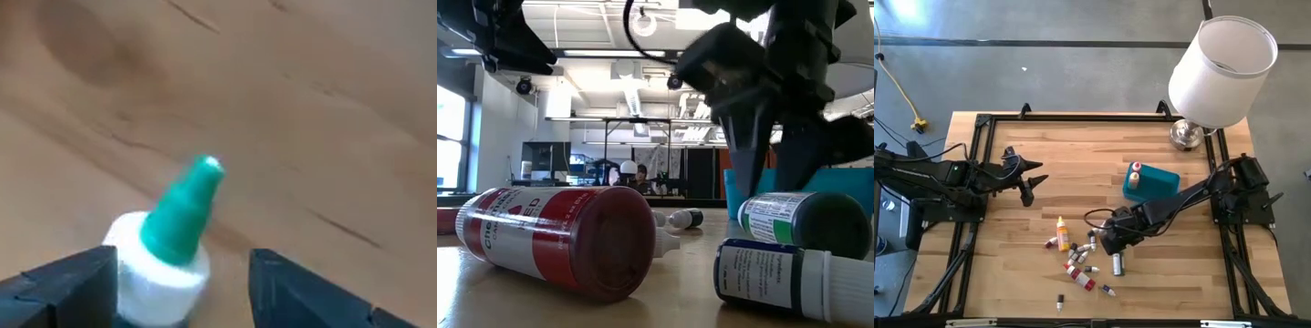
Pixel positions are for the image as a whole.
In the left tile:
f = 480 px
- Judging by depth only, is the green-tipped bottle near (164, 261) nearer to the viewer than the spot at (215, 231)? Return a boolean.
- True
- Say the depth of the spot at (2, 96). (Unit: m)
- 0.136 meters.
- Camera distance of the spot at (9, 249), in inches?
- 6.1 inches.
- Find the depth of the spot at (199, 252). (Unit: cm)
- 12.8 centimeters.
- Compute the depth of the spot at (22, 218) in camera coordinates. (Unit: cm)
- 14.9 centimeters.
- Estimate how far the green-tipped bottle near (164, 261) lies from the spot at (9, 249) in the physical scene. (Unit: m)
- 0.070 meters.
